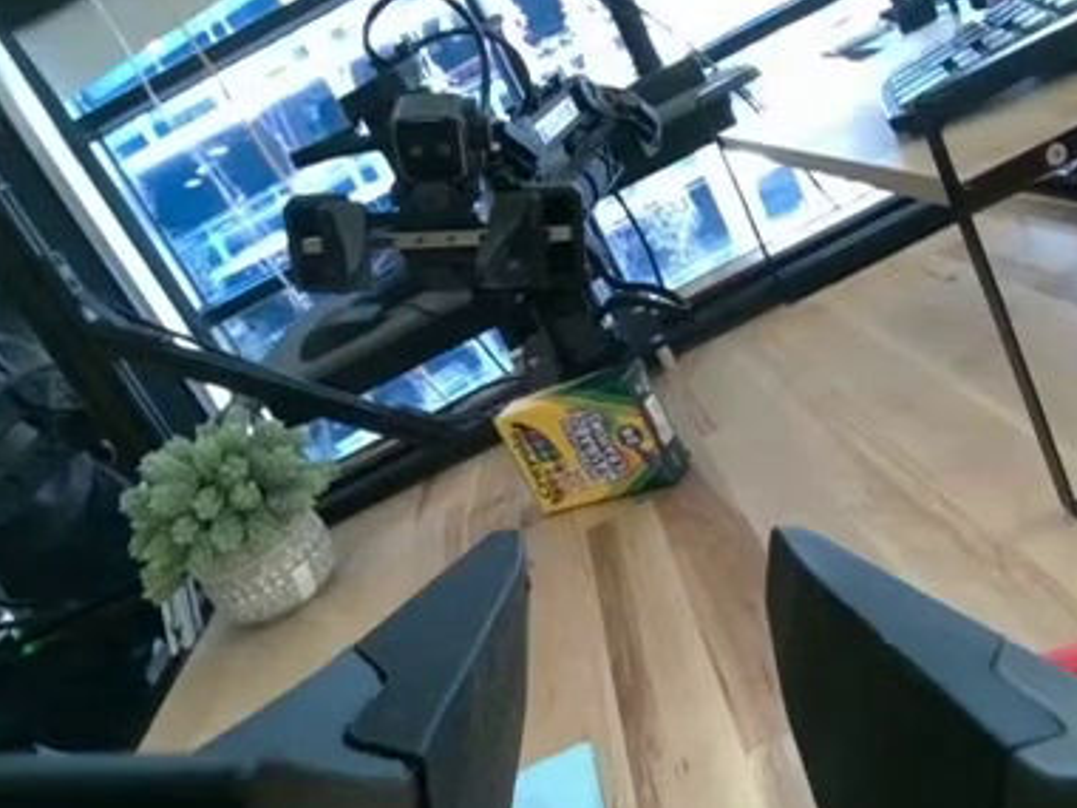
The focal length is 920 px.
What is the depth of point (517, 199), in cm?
57.8
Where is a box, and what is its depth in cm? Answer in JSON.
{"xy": [588, 432], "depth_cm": 55.9}
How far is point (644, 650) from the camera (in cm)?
42.2
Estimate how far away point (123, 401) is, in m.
0.724
